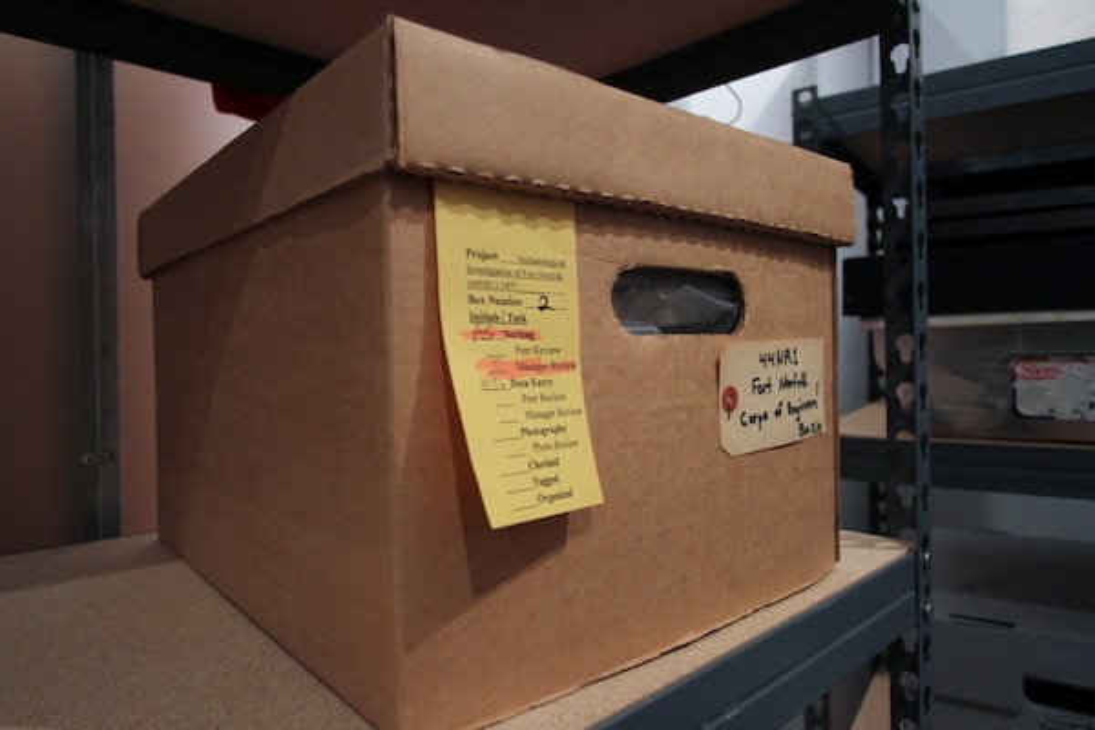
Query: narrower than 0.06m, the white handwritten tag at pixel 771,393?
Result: No.
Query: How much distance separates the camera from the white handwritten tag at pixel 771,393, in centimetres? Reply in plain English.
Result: The estimated depth of the white handwritten tag at pixel 771,393 from the camera is 47.6cm.
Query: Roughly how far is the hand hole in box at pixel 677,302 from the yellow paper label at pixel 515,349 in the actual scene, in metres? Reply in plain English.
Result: The straight-line distance between the hand hole in box at pixel 677,302 and the yellow paper label at pixel 515,349 is 0.132m.
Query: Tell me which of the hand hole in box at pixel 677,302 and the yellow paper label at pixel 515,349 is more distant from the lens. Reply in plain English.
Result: Of the hand hole in box at pixel 677,302 and the yellow paper label at pixel 515,349, the one with the larger depth is the hand hole in box.
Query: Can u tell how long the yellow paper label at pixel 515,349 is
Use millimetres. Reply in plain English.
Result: In the real world, the longest dimension of the yellow paper label at pixel 515,349 is about 139mm.
